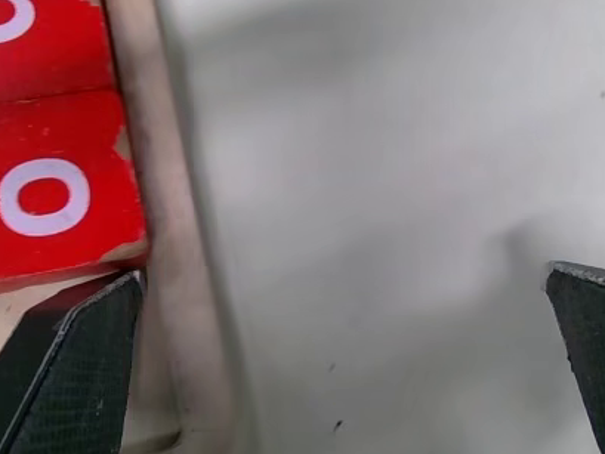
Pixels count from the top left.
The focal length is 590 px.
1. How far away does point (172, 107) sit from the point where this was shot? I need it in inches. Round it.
Point (172, 107) is at a depth of 5 in.
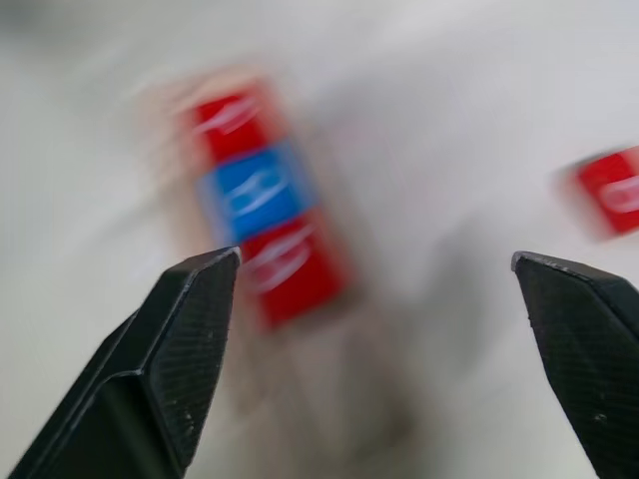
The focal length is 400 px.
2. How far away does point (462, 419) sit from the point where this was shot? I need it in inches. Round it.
Point (462, 419) is at a depth of 6 in.
